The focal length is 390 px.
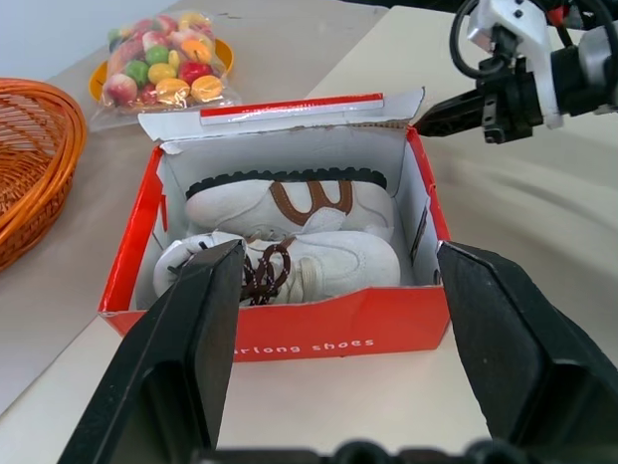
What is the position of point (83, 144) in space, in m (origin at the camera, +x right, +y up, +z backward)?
(-0.202, 0.078, -0.348)

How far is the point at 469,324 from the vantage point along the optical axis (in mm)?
84

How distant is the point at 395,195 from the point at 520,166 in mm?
127

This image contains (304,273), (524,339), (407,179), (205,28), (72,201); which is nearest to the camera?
(524,339)

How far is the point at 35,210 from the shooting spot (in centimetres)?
30.1

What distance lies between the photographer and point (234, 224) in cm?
28.9

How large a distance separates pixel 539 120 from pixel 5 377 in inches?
16.56

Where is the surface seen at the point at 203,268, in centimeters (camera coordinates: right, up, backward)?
(-2.1, -0.7, -7.8)

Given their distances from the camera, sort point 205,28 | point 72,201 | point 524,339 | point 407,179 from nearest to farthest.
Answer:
1. point 524,339
2. point 407,179
3. point 72,201
4. point 205,28

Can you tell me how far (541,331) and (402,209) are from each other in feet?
0.816

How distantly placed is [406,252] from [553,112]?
0.448 ft

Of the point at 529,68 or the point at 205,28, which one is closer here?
the point at 529,68

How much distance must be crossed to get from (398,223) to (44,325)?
289 millimetres

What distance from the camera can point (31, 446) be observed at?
24.7 cm

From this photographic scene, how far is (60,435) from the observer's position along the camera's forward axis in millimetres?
249

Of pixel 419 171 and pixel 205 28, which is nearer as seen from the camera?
pixel 419 171

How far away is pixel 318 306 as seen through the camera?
0.671ft

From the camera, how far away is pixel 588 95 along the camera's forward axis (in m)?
0.246

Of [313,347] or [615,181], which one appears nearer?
[313,347]

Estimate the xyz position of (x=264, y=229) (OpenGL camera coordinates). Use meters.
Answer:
(-0.033, 0.002, -0.286)

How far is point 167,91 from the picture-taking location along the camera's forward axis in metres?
0.439

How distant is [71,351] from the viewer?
0.937ft

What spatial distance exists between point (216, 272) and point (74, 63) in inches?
26.57
